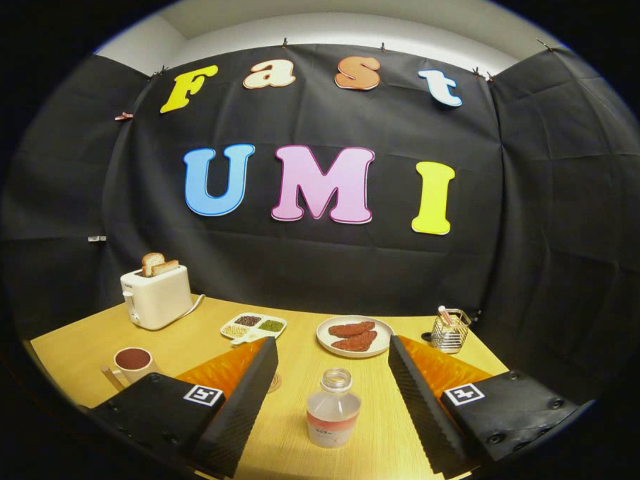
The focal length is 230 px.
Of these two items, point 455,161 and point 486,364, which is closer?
point 486,364

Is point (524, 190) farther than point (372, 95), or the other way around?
point (372, 95)

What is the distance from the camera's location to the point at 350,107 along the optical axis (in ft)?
2.40

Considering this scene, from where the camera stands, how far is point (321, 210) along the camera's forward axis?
2.515 feet

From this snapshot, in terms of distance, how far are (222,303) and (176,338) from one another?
0.854 ft

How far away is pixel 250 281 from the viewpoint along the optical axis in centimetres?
80.3

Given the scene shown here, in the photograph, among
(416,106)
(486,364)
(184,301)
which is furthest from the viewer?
(416,106)

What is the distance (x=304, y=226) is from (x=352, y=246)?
0.18 meters

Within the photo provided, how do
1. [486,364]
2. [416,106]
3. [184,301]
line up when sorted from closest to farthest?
[486,364] < [184,301] < [416,106]

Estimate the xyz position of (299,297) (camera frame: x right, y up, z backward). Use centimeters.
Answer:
(-7.3, -23.3, -79.6)

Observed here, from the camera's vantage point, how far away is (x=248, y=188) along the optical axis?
776 millimetres

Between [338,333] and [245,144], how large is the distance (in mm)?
779

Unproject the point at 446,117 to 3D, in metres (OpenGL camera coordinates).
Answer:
(0.495, 0.577, -0.707)

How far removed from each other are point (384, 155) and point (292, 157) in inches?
12.62

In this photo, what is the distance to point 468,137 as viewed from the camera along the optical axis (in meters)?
0.71

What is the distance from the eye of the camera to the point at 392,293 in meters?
0.77

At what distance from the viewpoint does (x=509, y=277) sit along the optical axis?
643 mm

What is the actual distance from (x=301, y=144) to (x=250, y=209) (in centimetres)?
31.7

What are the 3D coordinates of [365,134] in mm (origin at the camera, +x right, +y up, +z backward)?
(156, 432, -739)

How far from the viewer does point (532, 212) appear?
22.05 inches

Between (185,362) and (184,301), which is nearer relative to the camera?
(185,362)

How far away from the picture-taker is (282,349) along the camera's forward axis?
0.45 m

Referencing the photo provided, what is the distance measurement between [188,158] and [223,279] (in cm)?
57.1
